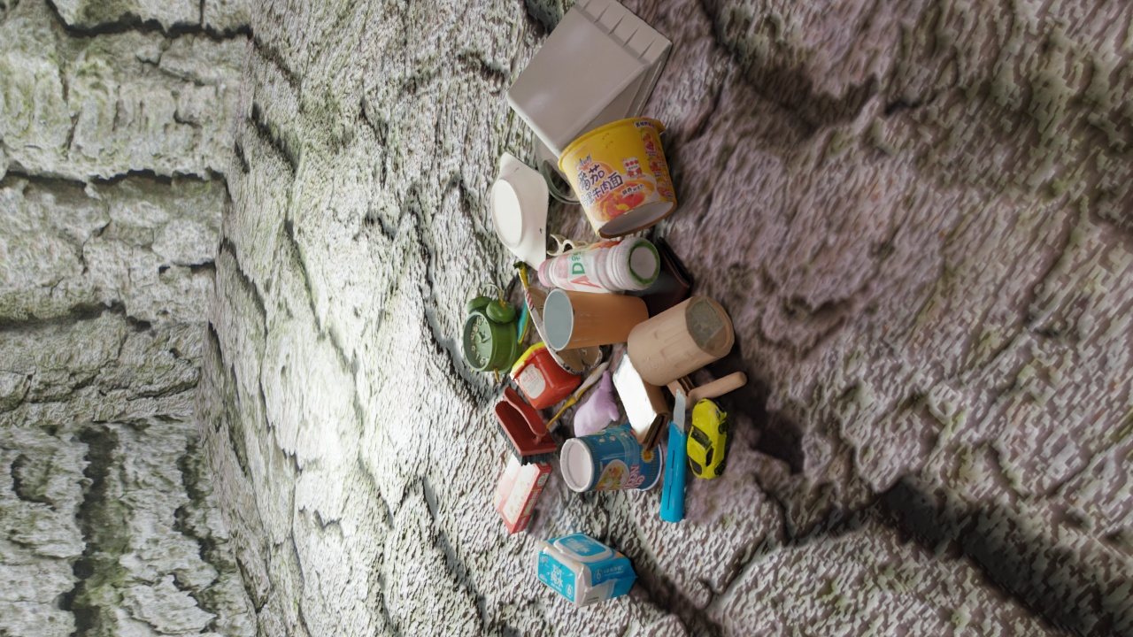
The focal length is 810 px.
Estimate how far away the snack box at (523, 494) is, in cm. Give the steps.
Edge pixels: (544, 463), (511, 534)
Physical size parallel to the image plane: about 12.9 cm
Size in the image = sqrt((544 - 511)^2 + (534 - 463)^2) = 78 px
Distance = focal length * physical size / size in the image = 810 * 12.9 / 78 = 134.0 cm
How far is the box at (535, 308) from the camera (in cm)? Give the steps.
Edge pixels: (524, 289), (597, 365)
Physical size parallel to the image plane: about 15.4 cm
Size in the image = sqrt((597 - 524)^2 + (365 - 289)^2) = 105 px
Distance = focal length * physical size / size in the image = 810 * 15.4 / 105 = 118.8 cm
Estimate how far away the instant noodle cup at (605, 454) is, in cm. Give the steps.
Edge pixels: (559, 459), (662, 456)
Physical size parallel to the image plane: about 13.7 cm
Size in the image = sqrt((662 - 559)^2 + (459 - 456)^2) = 103 px
Distance = focal length * physical size / size in the image = 810 * 13.7 / 103 = 107.7 cm
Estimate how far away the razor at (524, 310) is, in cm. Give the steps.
Edge pixels: (520, 261), (524, 342)
Physical size parallel to the image plane: about 13.1 cm
Size in the image = sqrt((524 - 520)^2 + (342 - 261)^2) = 81 px
Distance = focal length * physical size / size in the image = 810 * 13.1 / 81 = 131.0 cm
